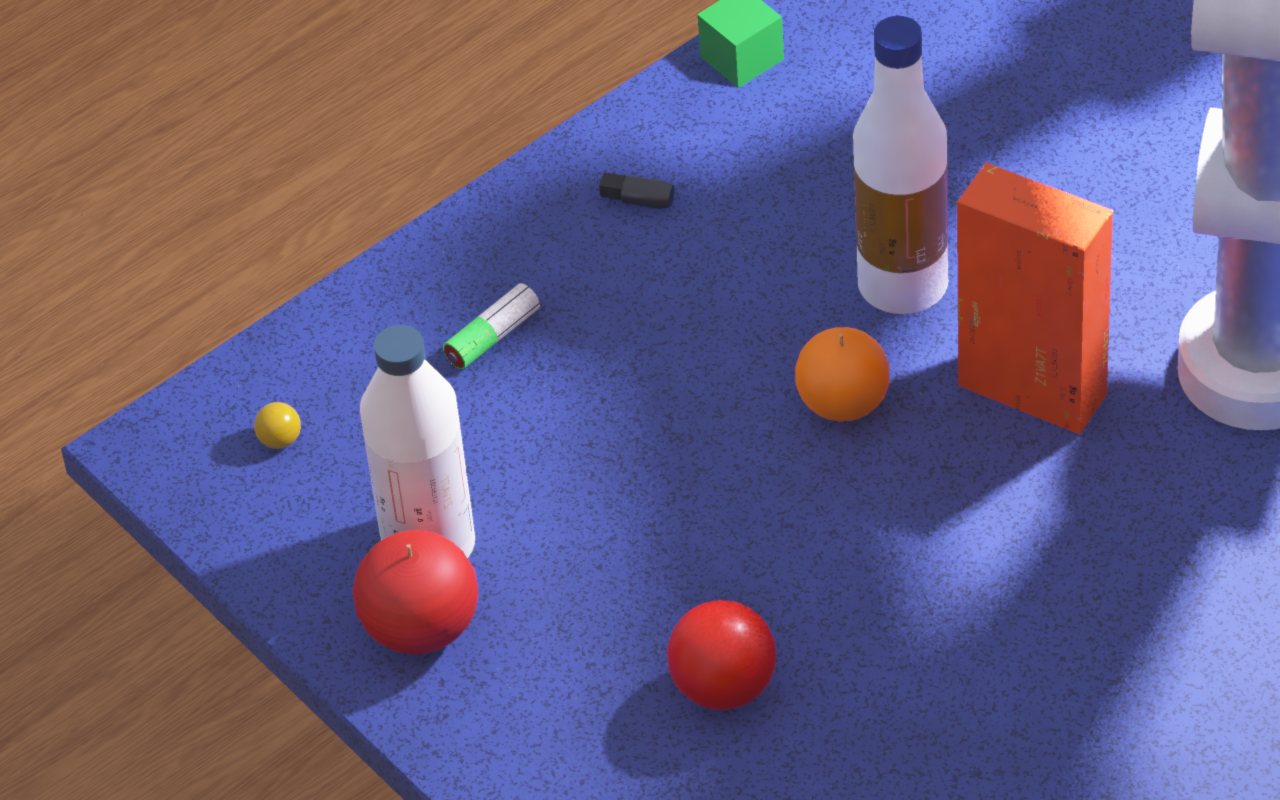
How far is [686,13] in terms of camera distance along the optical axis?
432.8 cm

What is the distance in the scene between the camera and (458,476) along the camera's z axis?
9.139ft

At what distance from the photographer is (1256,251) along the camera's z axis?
277.5 centimetres

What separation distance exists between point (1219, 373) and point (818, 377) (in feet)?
0.84

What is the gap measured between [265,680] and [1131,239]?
3.672 ft

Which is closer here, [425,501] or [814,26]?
[425,501]

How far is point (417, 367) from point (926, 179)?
37.3 centimetres

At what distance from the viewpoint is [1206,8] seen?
100.23 inches

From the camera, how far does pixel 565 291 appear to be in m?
2.99

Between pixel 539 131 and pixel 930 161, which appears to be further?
pixel 539 131

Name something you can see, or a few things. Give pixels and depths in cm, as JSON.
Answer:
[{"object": "ball", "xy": [277, 425], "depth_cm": 289.0}, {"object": "box", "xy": [1033, 297], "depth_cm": 280.6}]

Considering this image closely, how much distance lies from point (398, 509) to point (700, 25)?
19.22 inches

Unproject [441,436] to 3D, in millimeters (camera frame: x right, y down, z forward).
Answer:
(-121, 22, 2744)

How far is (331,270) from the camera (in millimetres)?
4137

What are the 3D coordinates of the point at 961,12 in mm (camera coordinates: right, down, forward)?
(225, -271, 3136)

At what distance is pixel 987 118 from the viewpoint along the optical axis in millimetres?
3068

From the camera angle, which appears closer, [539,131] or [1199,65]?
[1199,65]

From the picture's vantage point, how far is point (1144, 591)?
2.79 meters
